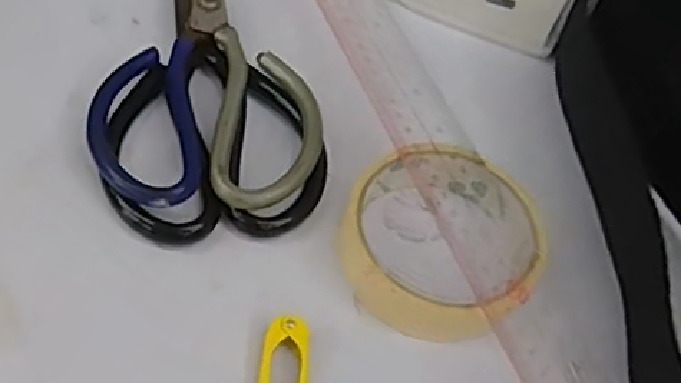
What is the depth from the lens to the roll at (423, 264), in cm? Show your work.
Opposite edges: (337, 247), (546, 247)
Physical size parallel to the image plane ≈ 9.4 cm
Size in the image = 546 − 337 = 209 px
Focal length ≈ 800 px
Depth = focal length × physical size ÷ size in the image = 800 × 9.4 ÷ 209 = 36.0 cm
